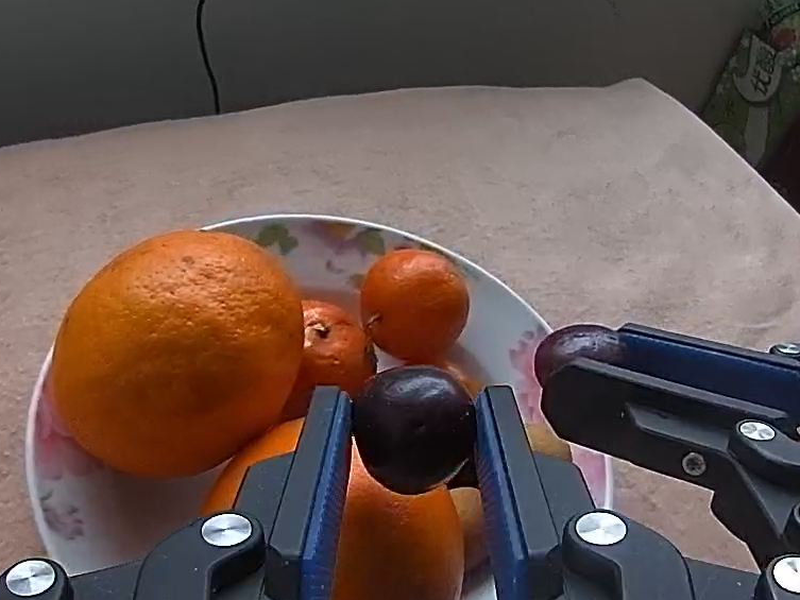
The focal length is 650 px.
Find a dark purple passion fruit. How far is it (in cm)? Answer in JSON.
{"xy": [411, 422], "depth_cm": 11.4}
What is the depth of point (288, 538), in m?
0.077
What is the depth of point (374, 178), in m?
0.320
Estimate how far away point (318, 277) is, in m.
0.238
